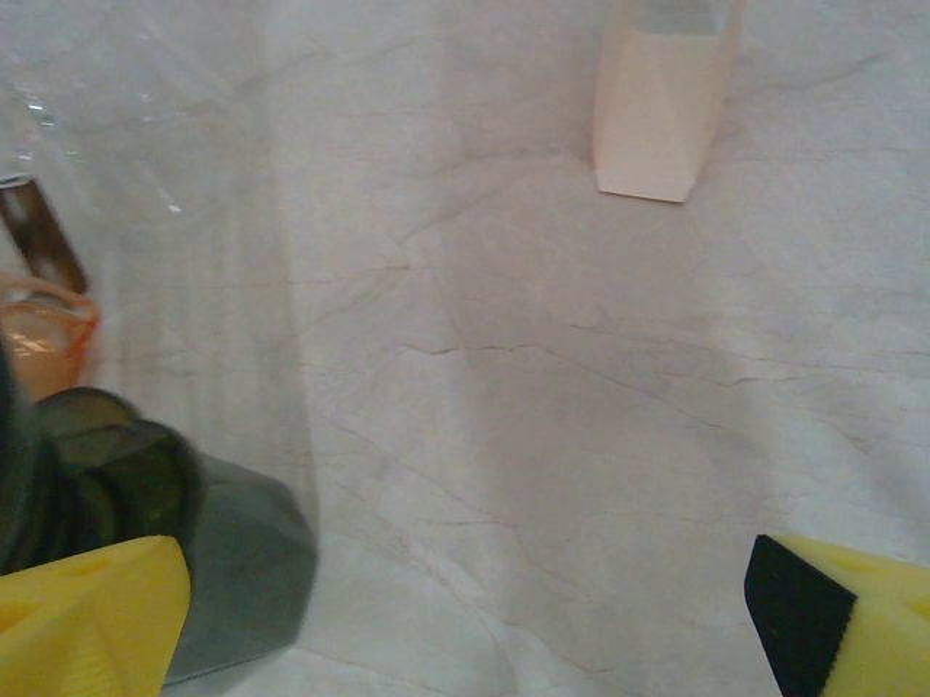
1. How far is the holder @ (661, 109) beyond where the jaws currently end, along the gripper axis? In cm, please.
Roughly 23.4 centimetres.
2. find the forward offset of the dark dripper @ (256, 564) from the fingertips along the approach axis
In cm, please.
About 8.1 centimetres, forward only.
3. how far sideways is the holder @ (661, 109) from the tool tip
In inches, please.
Maybe 3.8 inches to the right.
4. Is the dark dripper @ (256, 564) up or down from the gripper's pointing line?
Shift down.
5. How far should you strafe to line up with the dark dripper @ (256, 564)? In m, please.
0.074 metres to the left, approximately.
